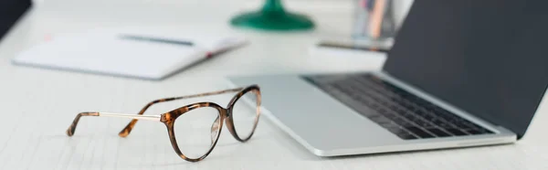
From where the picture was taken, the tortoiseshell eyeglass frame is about eight hundred thirty-two millimetres away.
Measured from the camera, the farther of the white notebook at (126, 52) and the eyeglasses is the white notebook.
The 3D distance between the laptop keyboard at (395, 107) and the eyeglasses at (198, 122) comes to one hundred eighty-five millimetres.
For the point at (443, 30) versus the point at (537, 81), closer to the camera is the point at (537, 81).
